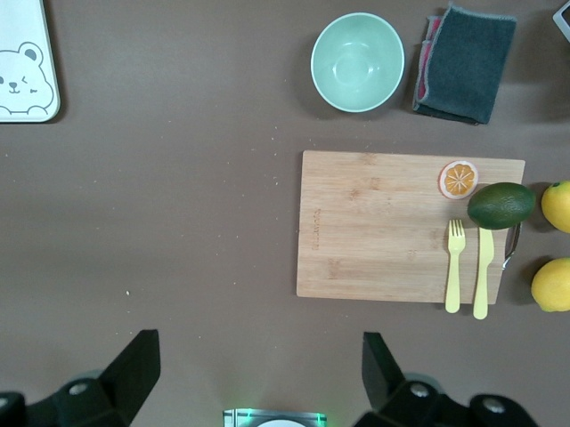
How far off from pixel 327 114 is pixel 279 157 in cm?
9.6

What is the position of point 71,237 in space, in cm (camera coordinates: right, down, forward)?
(-35.9, 3.8, 57.0)

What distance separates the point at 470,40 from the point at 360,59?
150 mm

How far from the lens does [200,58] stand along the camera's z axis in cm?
49.4

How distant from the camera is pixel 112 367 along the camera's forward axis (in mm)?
117

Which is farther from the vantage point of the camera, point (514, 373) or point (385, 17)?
point (514, 373)

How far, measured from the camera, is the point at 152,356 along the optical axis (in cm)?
14.5

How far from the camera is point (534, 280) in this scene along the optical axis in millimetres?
543

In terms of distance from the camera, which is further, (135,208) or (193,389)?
(193,389)

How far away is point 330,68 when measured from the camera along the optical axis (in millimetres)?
477

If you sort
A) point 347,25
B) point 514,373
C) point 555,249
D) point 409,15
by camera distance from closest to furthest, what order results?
point 347,25
point 409,15
point 555,249
point 514,373

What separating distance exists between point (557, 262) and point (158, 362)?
1.991 ft

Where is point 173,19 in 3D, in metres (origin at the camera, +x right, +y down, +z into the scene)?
(-0.161, -0.277, 0.483)

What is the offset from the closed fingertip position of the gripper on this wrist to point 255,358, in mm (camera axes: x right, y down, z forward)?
(-47, 198, 454)

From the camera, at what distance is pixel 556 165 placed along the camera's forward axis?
515 mm

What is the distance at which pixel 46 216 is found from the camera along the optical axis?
562 mm

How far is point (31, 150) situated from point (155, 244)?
239 mm

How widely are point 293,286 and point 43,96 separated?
485 millimetres

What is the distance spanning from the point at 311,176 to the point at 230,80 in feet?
0.602

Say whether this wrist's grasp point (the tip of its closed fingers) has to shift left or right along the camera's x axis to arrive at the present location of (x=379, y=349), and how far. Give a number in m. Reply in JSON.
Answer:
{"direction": "right", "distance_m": 0.046}

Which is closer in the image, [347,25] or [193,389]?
[347,25]

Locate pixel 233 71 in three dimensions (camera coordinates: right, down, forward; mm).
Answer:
(-77, -208, 497)

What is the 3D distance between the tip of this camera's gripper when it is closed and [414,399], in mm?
80

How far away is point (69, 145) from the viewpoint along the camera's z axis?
53.2 centimetres

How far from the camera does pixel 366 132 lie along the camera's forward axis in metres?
0.513

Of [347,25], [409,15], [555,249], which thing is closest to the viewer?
[347,25]

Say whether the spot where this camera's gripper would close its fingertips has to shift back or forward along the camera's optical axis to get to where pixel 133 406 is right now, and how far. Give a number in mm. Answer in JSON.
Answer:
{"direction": "back", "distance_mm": 40}
